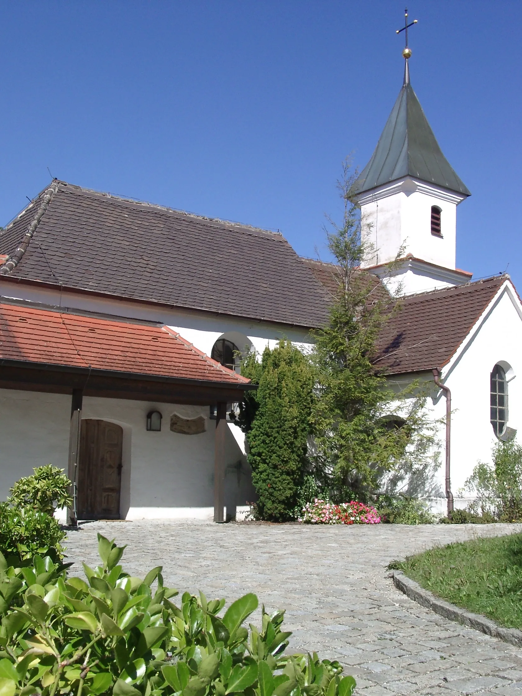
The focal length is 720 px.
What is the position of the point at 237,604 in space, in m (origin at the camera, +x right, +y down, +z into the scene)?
(-0.09, 0.93, 2.60)

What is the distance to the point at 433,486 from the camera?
59.3 feet

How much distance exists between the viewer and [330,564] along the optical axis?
9.61m

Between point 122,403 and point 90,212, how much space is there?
5704 mm

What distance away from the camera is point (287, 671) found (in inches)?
90.4

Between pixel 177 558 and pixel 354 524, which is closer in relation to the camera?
pixel 177 558

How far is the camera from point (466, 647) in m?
5.77

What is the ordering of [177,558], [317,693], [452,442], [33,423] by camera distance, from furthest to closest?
[452,442], [33,423], [177,558], [317,693]

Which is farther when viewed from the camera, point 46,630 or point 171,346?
point 171,346

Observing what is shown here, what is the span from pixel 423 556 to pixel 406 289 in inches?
693

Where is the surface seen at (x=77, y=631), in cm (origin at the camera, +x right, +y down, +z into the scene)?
(-67, 104, 263)

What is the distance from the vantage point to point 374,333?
59.4 feet

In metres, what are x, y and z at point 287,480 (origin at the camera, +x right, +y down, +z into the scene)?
(0.59, 2.92, 15.84)

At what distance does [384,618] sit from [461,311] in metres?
14.2

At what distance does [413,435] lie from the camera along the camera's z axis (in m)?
17.8

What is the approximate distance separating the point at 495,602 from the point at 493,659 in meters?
1.34

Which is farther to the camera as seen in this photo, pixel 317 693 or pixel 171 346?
pixel 171 346

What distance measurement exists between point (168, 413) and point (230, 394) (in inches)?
74.1

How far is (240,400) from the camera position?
16.0 metres

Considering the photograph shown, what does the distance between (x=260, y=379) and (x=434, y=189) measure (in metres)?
14.6

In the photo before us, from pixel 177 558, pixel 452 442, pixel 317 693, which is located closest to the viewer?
pixel 317 693

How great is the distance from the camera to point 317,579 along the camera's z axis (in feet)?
27.8

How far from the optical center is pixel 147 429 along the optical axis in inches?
640
